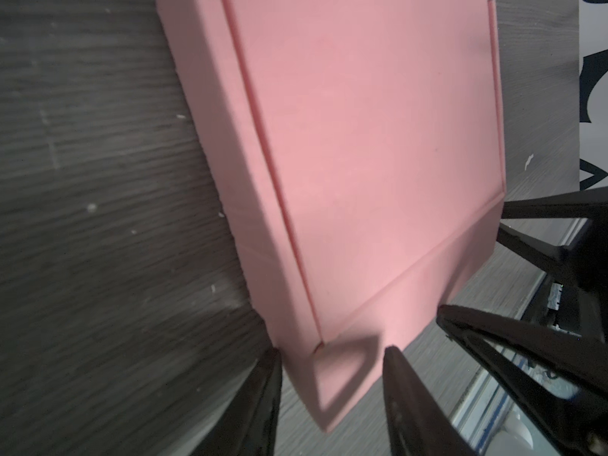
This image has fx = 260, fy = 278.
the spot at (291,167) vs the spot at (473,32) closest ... The spot at (291,167)
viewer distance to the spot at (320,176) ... 75 mm
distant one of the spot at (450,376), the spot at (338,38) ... The spot at (450,376)
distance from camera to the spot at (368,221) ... 87 mm
